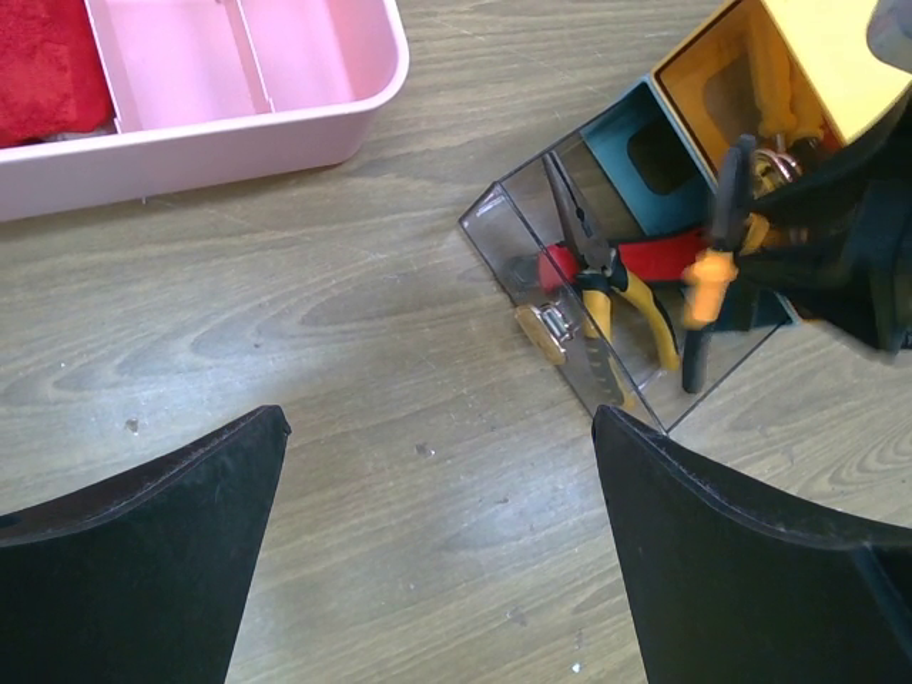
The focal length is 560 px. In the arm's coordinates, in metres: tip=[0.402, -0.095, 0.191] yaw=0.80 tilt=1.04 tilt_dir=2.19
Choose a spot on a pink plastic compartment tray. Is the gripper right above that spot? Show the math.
Pink plastic compartment tray: at (230, 89)
Going straight down, the gripper lands at: (358, 422)
Offset right in the image ≈ -0.075 m
Offset up in the image ≈ 0.179 m
Image right, in the arm's axes = (cos(yaw), sin(yaw)) = (cos(0.80), sin(0.80)) = (0.697, 0.717)
Image up, in the arm's axes = (-sin(yaw), cos(yaw)) = (-0.717, 0.697)
Move = offset right × image right + offset up × image up = -0.075 × (0.697, 0.717) + 0.179 × (-0.717, 0.697) = (-0.181, 0.071) m
New position = tip + move = (0.402, -0.095) + (-0.181, 0.071) = (0.221, -0.024) m
Length of the move = √((-0.181)² + 0.071²) = 0.194 m
Lined up (within 0.02 m)? 0.194 ≥ 0.02, so no
